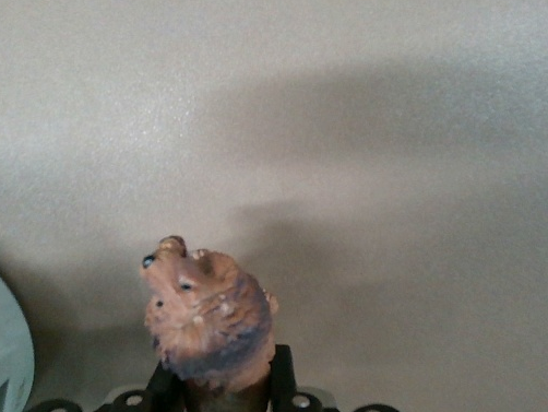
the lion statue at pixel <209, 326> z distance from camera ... 103 mm
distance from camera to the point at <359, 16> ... 154 mm
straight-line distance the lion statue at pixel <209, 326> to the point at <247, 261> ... 69 mm
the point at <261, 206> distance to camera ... 168 mm
